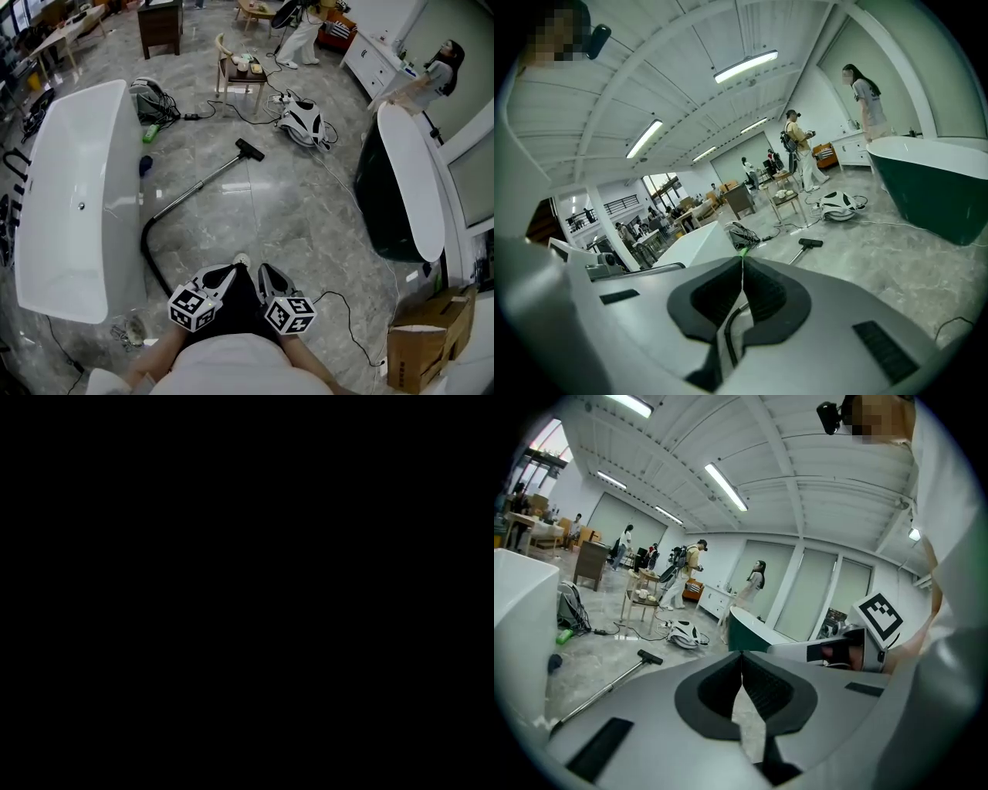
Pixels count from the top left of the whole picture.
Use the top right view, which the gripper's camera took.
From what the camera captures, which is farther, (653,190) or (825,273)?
(653,190)

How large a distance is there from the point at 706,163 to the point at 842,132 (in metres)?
4.78

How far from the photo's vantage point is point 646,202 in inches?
162.59

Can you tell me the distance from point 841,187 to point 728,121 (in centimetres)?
396.3

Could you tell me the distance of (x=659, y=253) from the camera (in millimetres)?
2563

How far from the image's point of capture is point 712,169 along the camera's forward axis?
4779 mm

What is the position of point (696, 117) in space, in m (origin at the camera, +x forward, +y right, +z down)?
(2.375, -1.100, -1.937)

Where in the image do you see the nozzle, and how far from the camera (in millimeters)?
(811, 244), 1028 millimeters

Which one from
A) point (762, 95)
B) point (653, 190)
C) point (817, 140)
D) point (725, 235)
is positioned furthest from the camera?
point (653, 190)

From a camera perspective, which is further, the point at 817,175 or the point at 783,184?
the point at 783,184

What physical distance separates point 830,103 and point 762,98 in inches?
83.66

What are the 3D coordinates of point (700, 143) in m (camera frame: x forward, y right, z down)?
(4.242, -1.666, -2.191)

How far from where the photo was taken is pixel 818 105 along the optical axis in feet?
7.79

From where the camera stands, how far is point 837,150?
2.13 m

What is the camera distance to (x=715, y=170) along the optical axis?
484.2 cm

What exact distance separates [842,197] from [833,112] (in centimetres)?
254.1

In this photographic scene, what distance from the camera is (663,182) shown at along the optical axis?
165.44 inches

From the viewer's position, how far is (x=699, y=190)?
190.13 inches
